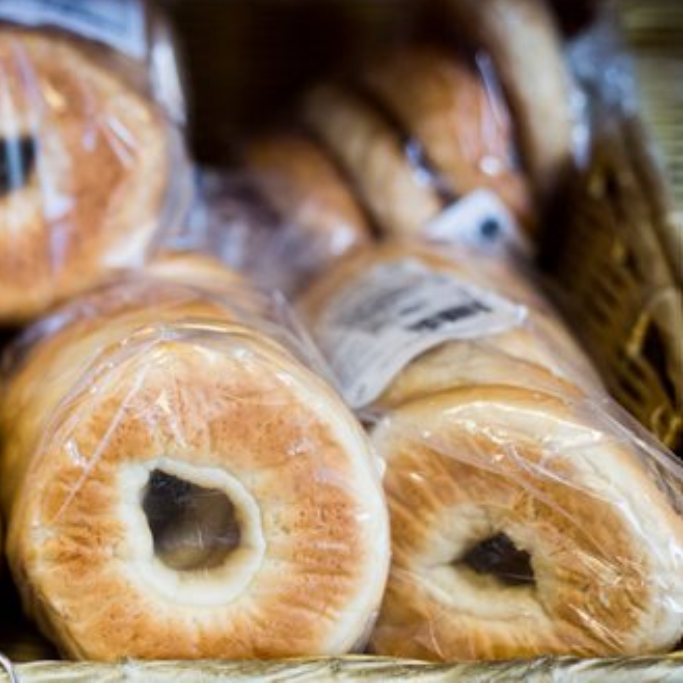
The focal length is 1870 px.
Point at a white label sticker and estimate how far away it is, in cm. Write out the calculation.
Pixel: (403, 324)
Opposite edges: (322, 349), (522, 306)
Size in the image = √((522 − 322)² + (349 − 306)²) = 205 px
Physical size ≈ 6.5 cm
Distance from the camera = focal length × physical size ÷ size in the image = 1870 × 6.5 ÷ 205 = 59.3 cm
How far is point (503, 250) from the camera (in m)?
0.691
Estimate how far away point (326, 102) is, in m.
0.752
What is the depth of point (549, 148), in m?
0.699
